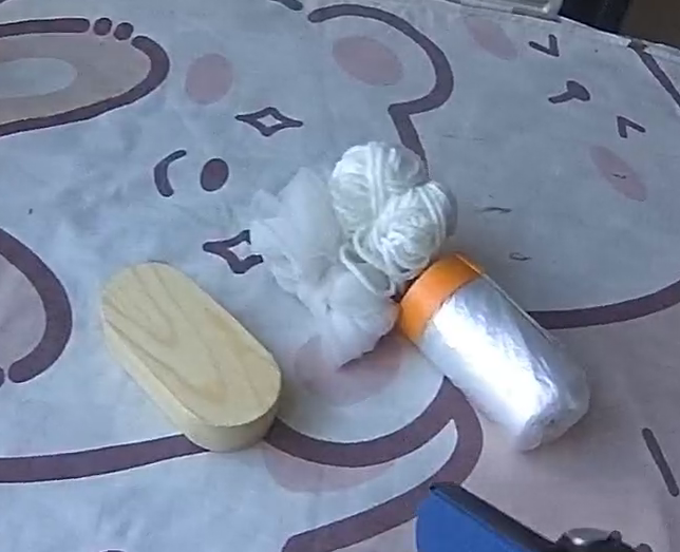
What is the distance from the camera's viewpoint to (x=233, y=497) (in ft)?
0.99

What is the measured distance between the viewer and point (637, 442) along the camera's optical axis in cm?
35.4

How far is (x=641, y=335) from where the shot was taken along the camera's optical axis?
15.59 inches

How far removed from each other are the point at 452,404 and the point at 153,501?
13.8cm

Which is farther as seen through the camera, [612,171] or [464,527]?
[612,171]

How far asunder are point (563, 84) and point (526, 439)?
11.63 inches

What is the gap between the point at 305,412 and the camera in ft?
1.09

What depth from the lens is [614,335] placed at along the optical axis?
39.3 centimetres

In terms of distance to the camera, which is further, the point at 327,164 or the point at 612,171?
the point at 612,171

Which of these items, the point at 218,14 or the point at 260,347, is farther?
the point at 218,14

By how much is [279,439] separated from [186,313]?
0.07 metres

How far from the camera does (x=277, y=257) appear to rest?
0.34 metres

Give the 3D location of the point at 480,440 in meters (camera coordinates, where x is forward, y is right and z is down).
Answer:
(0.340, 0.064, 0.071)

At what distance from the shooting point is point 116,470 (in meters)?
0.30

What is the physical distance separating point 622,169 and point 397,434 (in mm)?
256

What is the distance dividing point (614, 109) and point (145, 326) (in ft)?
1.22

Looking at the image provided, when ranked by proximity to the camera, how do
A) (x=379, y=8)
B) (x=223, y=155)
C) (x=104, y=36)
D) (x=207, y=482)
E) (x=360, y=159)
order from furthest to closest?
(x=379, y=8)
(x=104, y=36)
(x=223, y=155)
(x=360, y=159)
(x=207, y=482)

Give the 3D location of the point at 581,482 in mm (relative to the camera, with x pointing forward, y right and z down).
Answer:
(335, 112, 90)

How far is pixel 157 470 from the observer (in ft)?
1.00

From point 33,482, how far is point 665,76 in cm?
52.1

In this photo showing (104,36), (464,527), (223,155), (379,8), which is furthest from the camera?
(379,8)

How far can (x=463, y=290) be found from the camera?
1.109 feet

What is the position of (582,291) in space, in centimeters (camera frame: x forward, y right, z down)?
(40.7, 13.0, 0.7)
